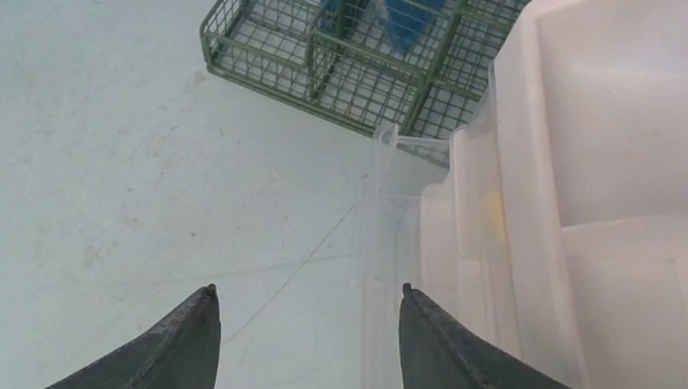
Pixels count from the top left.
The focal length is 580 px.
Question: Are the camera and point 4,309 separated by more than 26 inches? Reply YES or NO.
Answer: NO.

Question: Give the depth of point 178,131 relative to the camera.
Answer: 45.3 centimeters.

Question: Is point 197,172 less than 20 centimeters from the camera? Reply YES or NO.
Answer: NO.

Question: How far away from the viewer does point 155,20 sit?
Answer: 50.0 centimeters.

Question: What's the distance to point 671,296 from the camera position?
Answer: 17.6 centimeters.

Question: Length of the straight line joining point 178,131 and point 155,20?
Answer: 11.6 centimeters.

